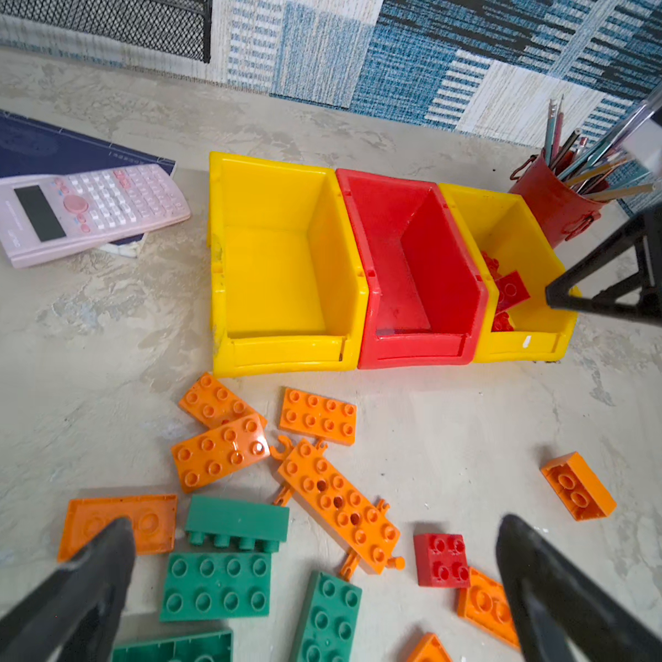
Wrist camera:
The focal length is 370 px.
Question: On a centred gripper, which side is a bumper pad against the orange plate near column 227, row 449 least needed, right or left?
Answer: right

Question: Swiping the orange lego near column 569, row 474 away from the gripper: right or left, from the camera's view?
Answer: right

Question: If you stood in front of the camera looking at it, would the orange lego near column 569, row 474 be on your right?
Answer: no

